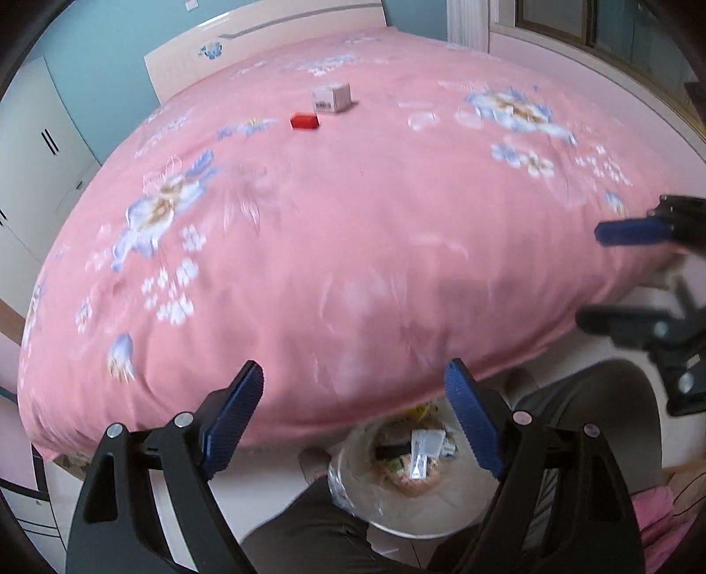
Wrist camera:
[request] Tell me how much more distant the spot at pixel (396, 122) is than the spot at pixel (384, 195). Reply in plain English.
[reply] The extra depth of the spot at pixel (396, 122) over the spot at pixel (384, 195) is 0.087 m.
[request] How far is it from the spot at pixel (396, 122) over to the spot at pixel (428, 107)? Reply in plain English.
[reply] The spot at pixel (396, 122) and the spot at pixel (428, 107) are 0.076 m apart.
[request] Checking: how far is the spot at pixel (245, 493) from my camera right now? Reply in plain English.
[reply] Measured from the camera, the spot at pixel (245, 493) is 0.550 m away.
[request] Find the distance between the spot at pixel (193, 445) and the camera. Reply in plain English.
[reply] The estimated depth of the spot at pixel (193, 445) from the camera is 0.061 m.
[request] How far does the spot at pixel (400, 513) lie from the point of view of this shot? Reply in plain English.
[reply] The distance between the lens and the spot at pixel (400, 513) is 0.359 m.
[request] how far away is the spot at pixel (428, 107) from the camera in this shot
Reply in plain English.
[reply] The spot at pixel (428, 107) appears at a camera distance of 0.338 m.
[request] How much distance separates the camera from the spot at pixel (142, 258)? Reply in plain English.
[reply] The spot at pixel (142, 258) has a depth from the camera of 0.259 m.
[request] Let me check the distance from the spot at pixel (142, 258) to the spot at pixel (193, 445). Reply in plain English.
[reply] The actual distance between the spot at pixel (142, 258) and the spot at pixel (193, 445) is close to 0.309 m.
